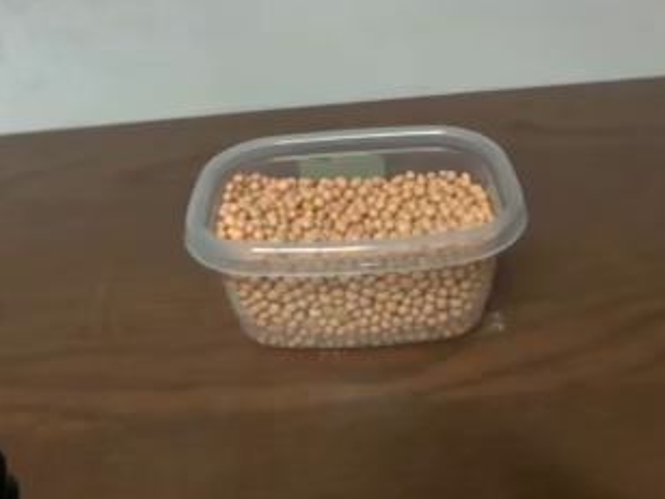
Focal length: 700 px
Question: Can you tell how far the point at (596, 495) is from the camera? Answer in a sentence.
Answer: Relative to the camera, the point at (596, 495) sits at a depth of 0.273m.

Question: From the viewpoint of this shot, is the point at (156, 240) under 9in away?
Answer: no

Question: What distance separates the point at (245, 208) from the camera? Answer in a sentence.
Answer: The point at (245, 208) appears at a camera distance of 0.357m.

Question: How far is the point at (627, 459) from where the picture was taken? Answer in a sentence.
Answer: Seen from the camera, the point at (627, 459) lies at a depth of 0.286m.

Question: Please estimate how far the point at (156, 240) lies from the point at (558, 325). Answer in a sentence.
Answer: The point at (156, 240) and the point at (558, 325) sit about 0.250m from each other.

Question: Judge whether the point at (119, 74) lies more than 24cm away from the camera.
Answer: yes

